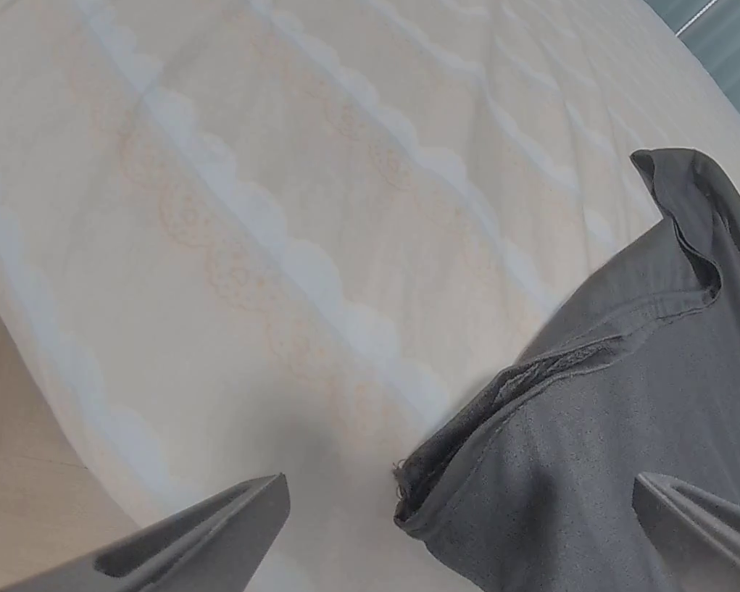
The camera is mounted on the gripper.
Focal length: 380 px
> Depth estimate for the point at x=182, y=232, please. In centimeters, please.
12
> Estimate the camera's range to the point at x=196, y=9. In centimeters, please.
15
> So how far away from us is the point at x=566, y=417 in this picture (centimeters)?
13
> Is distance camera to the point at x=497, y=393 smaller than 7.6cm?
No.
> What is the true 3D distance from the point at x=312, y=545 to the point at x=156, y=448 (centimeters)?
5
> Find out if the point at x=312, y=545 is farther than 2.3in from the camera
Yes.
